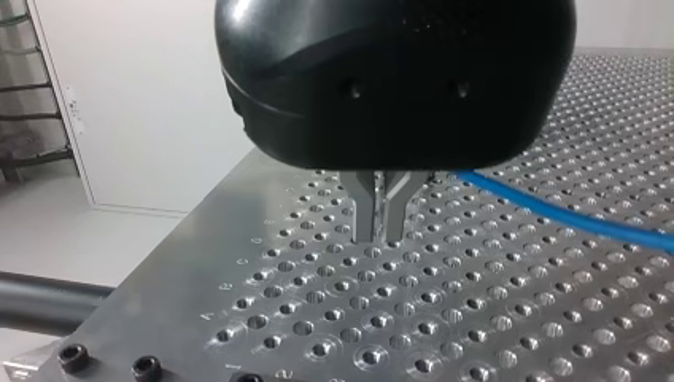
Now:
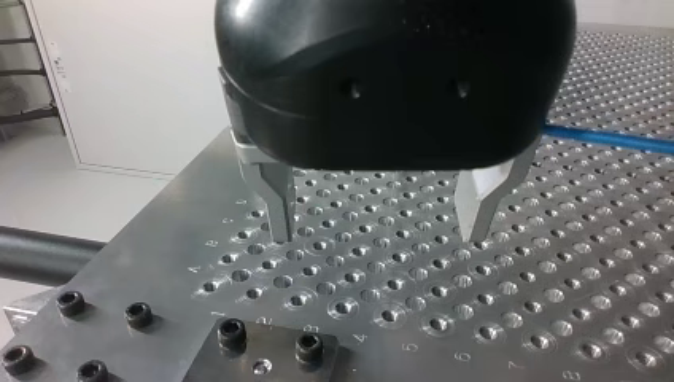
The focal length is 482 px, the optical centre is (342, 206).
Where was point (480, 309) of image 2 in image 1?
[524, 355]
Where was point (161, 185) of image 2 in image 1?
[174, 223]
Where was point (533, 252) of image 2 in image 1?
[575, 288]
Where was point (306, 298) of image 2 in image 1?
[329, 347]
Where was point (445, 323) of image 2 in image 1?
[487, 373]
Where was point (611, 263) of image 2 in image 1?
[662, 298]
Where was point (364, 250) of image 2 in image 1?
[390, 290]
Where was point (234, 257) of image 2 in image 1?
[250, 301]
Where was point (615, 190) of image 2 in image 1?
[655, 217]
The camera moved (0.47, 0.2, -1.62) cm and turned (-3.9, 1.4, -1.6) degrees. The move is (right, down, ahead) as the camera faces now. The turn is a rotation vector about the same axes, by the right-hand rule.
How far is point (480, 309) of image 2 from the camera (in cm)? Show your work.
Same point in image 1: (524, 355)
Lens distortion: small
With the camera's turn undone = (524, 355) rotated by (3.9, -1.4, 1.6) degrees = (504, 323)
Shift in x = 504 - 480 = 24 px
Pixels from centre = 504 - 342 = 162 px
Depth = (focal length * move right - pixels from centre * move ahead) / shift = (482 * 0.47 - 162 * (-1.62)) / 24 = (226.54 - (-262.44)) / 24 = 488.98 / 24 = 20.4 cm
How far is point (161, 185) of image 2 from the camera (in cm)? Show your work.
Same point in image 1: (174, 223)
Lens distortion: small
With the camera's turn undone = (174, 223) rotated by (3.9, -1.4, 1.6) degrees = (161, 185)
Shift in x = 161 - 161 = 0 px, too small to triangulate
Estimated depth ~ 155.7 cm
